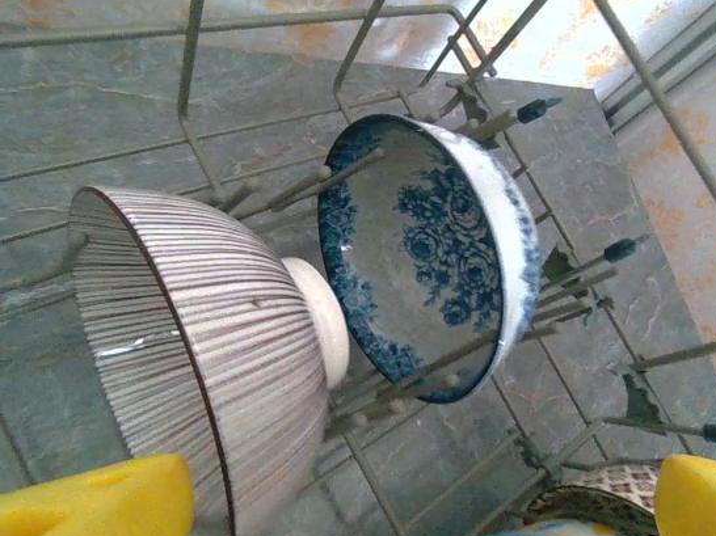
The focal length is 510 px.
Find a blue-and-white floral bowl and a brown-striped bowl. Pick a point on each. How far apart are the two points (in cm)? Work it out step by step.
Blue-and-white floral bowl: at (426, 252), depth ≈ 24.2 cm
Brown-striped bowl: at (198, 357), depth ≈ 10.7 cm
Offset in the image plane ≈ 5.7 cm
Depth offset = 24.2 - 10.7 = 13.5 cm
Distance = √(offset in the image plane² + depth offset²) = √(5.7² + 13.5²) = 14.7 cm
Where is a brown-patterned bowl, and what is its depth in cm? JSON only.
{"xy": [623, 485], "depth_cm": 20.8}
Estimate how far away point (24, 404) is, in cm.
21.1
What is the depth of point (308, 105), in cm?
33.4
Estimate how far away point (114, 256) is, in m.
0.174
